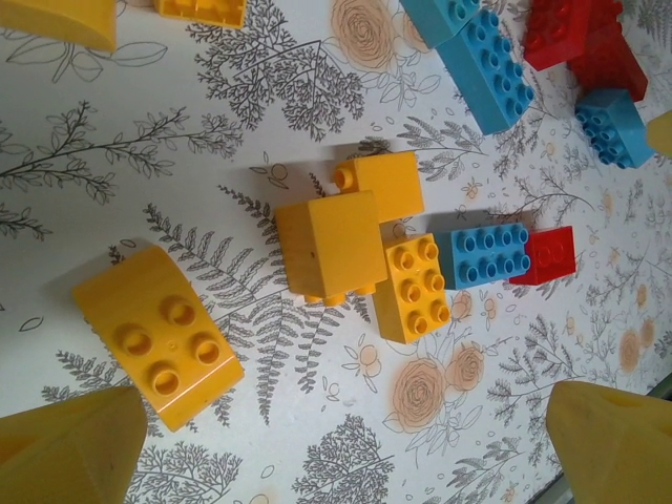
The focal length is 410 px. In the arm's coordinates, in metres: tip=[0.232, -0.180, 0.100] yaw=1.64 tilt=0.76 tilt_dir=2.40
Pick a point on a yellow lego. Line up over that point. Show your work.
Yellow lego: at (141, 305)
Spot straight below the gripper: (241, 353)
Gap right in the image ~ -0.034 m
Gap up in the image ~ 0.020 m
Image right, in the arm's axes = (cos(yaw), sin(yaw)) = (cos(1.64), sin(1.64)) = (-0.069, 0.998)
Image up, in the arm's axes = (-sin(yaw), cos(yaw)) = (-0.998, -0.069)
Move = gap right * image right + gap up * image up = -0.034 * (-0.069, 0.998) + 0.020 * (-0.998, -0.069) = (-0.018, -0.035) m
Target = tip + move = (0.232, -0.180) + (-0.018, -0.035) = (0.214, -0.215) m
Distance to move = sqrt((-0.018)**2 + (-0.035)**2) = 0.039 m
Lined up before moving (within 0.02 m)? 0.039 >= 0.02, so no
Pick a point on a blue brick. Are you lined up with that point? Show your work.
Blue brick: at (479, 63)
Spot straight below the gripper: (241, 353)
Gap right in the image ~ 0.136 m
Gap up in the image ~ 0.144 m
Image right, in the arm's axes = (cos(yaw), sin(yaw)) = (cos(1.64), sin(1.64)) = (-0.069, 0.998)
Image up, in the arm's axes = (-sin(yaw), cos(yaw)) = (-0.998, -0.069)
Move = gap right * image right + gap up * image up = 0.136 * (-0.069, 0.998) + 0.144 * (-0.998, -0.069) = (-0.153, 0.126) m
Target = tip + move = (0.232, -0.180) + (-0.153, 0.126) = (0.079, -0.054) m
Distance to move = sqrt((-0.153)**2 + 0.126**2) = 0.198 m
Lined up (within 0.02 m)? 0.198 >= 0.02, so no
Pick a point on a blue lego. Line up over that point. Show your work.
Blue lego: at (607, 114)
Spot straight below the gripper: (241, 353)
Gap right in the image ~ 0.273 m
Gap up in the image ~ 0.139 m
Image right, in the arm's axes = (cos(yaw), sin(yaw)) = (cos(1.64), sin(1.64)) = (-0.069, 0.998)
Image up, in the arm's axes = (-sin(yaw), cos(yaw)) = (-0.998, -0.069)
Move = gap right * image right + gap up * image up = 0.273 * (-0.069, 0.998) + 0.139 * (-0.998, -0.069) = (-0.158, 0.263) m
Target = tip + move = (0.232, -0.180) + (-0.158, 0.263) = (0.074, 0.083) m
Distance to move = sqrt((-0.158)**2 + 0.263**2) = 0.307 m
Lined up before moving (within 0.02 m)? 0.307 >= 0.02, so no
